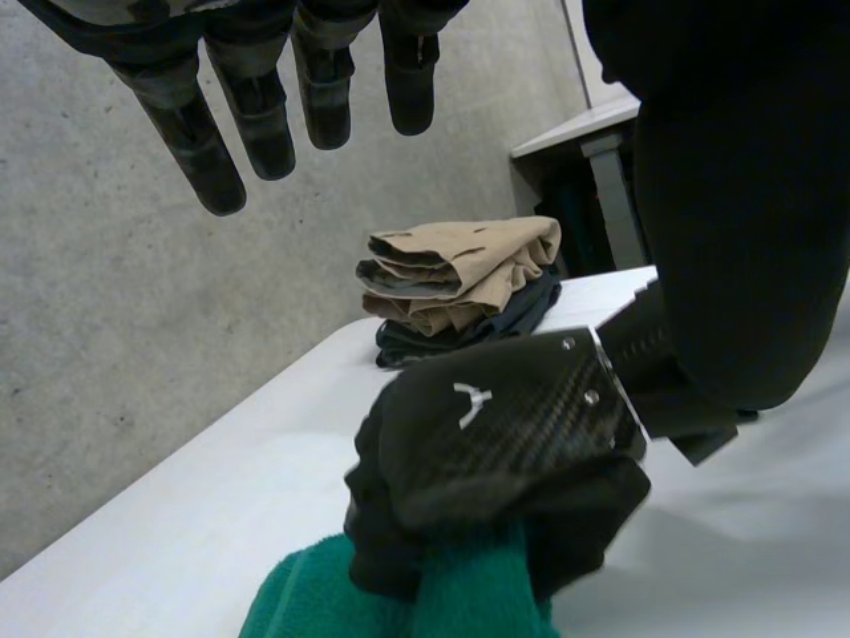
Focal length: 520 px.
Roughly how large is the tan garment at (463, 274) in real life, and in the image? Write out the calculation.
True span ≈ 24.9 cm
Opposite edges: (367, 291), (554, 258)
Span in pixels = √((554 − 367)² + (291 − 258)²) = 190 px
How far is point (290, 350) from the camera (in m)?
0.897
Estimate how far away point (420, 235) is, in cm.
64.8
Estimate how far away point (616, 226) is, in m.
1.654
